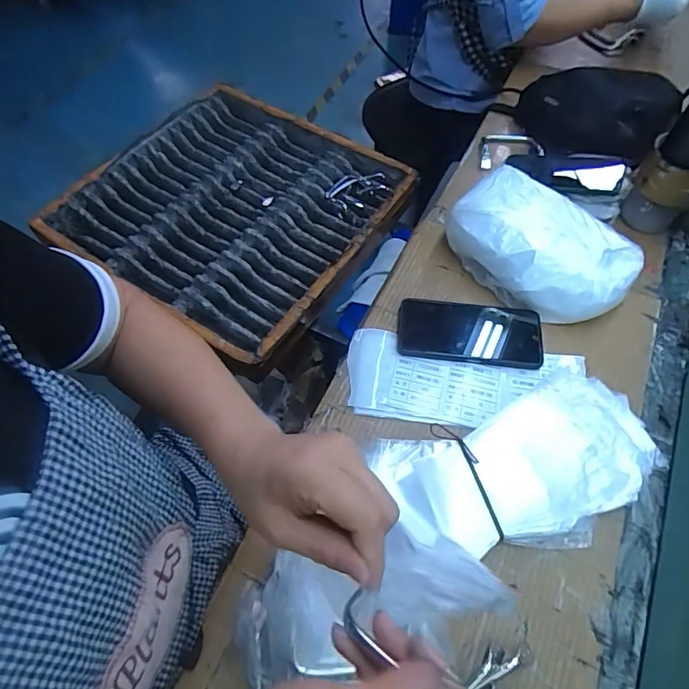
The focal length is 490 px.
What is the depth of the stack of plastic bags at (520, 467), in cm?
48.5
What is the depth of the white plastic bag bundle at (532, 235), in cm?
59.7
